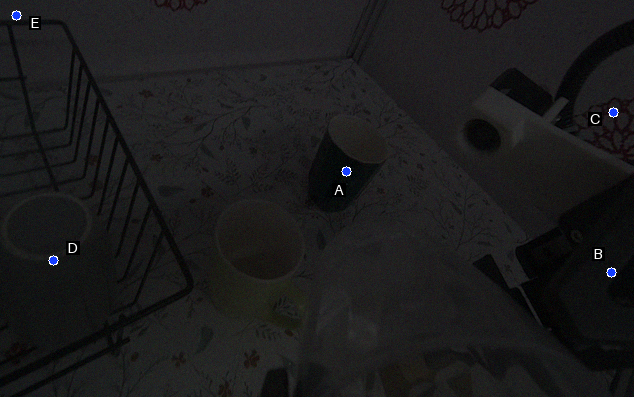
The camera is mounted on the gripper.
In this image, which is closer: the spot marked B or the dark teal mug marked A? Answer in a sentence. Of the dark teal mug marked A and the spot marked B, the one nearer the lens is the spot marked B.
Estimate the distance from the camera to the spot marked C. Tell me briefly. The depth of the spot marked C is 57.6cm.
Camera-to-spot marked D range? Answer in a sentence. As far as I can tell, the spot marked D is 21.9cm from the camera.
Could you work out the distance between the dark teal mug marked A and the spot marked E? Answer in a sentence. Going straight from the dark teal mug marked A to the spot marked E covers 45.4cm.
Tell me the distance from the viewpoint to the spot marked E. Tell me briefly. The spot marked E is at a depth of 41.9cm.
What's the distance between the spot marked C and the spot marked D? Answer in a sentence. The distance from the spot marked C to the spot marked D is 74.9cm.
